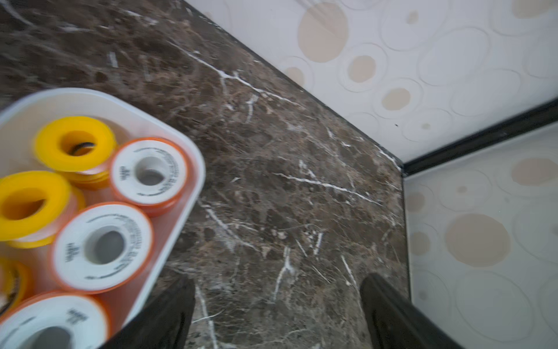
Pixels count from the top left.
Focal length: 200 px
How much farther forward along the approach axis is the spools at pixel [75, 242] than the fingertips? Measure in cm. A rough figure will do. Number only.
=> 6
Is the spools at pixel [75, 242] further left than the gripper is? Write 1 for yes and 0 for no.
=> 1
